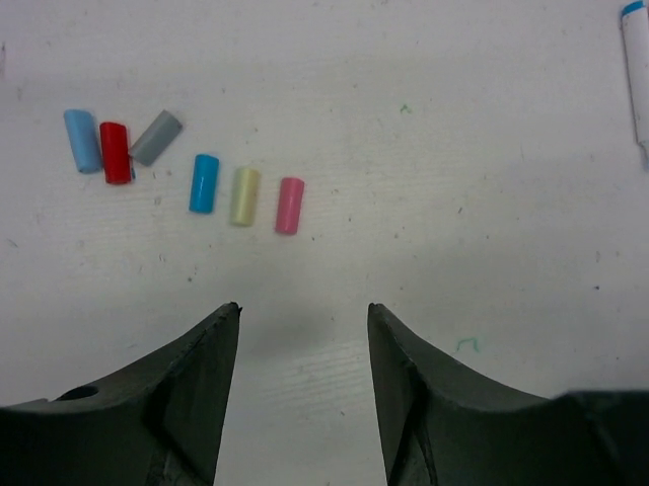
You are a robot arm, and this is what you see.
Question: how far forward must the claw go to be level with the pink cap near x=291, y=189
(in cm)
Answer: 8.6

Question: my fingertips and the pale yellow cap near x=246, y=177, less than 6 cm apart?
Answer: No.

Question: Right or left: which way to slide the gripper toward the pink cap near x=291, y=189?
Answer: left

